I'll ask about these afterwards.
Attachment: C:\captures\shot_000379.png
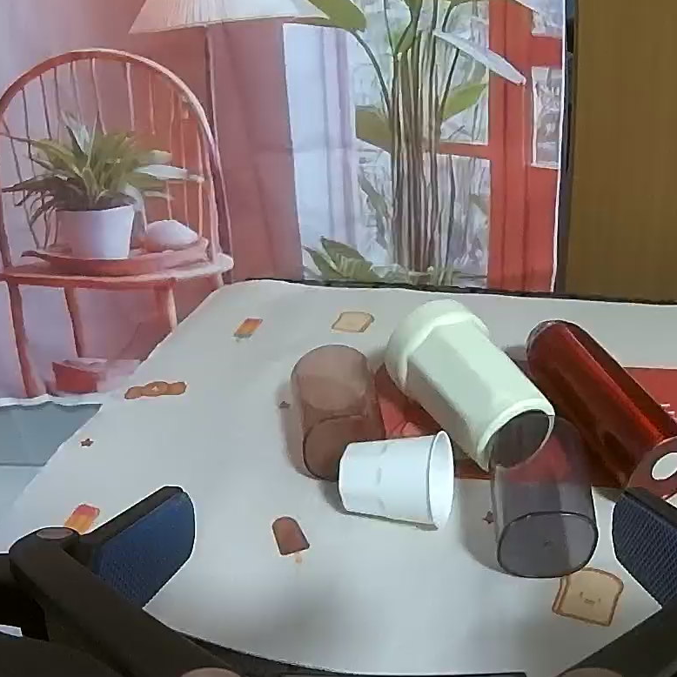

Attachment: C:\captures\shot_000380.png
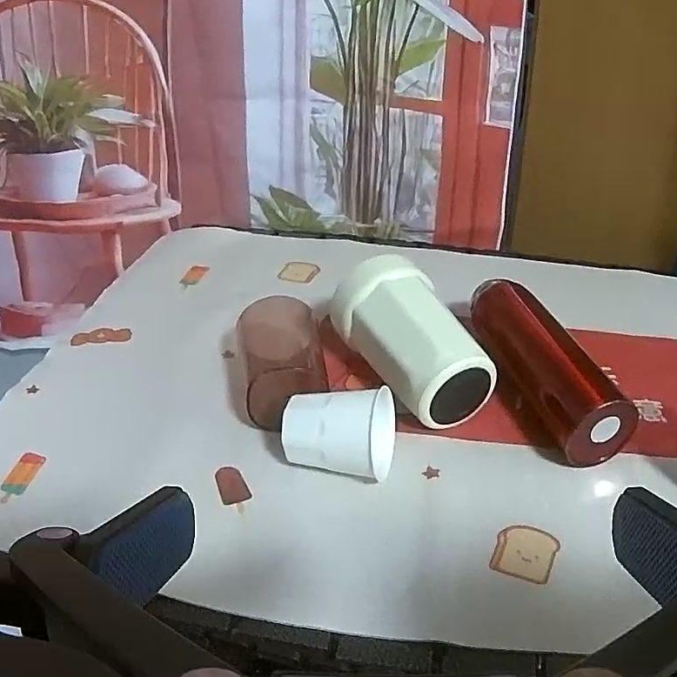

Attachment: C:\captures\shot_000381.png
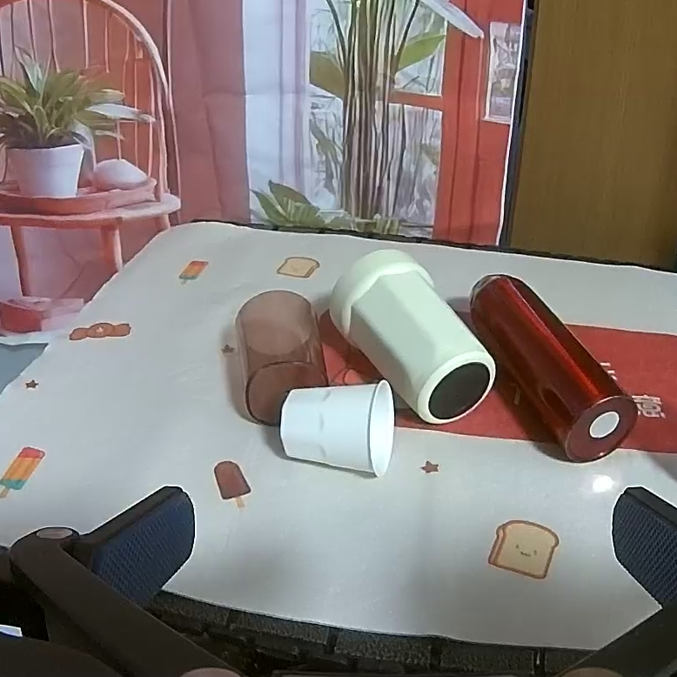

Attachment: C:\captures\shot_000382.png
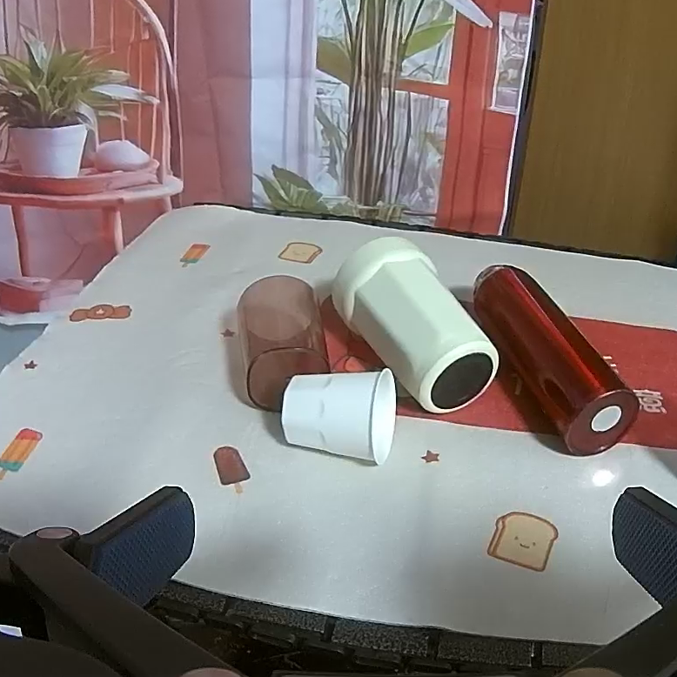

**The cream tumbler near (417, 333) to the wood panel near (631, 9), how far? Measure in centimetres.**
~53.5 cm.

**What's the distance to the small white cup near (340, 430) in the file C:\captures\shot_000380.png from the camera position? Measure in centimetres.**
~42.1 cm.

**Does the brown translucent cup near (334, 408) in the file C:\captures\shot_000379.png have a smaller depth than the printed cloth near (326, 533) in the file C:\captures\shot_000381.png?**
No.

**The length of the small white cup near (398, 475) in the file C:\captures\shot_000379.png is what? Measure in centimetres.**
~8.0 cm.

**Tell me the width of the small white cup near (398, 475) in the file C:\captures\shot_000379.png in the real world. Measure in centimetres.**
~5.6 cm.

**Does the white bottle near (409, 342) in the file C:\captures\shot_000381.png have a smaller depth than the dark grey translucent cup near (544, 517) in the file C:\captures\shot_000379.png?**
No.

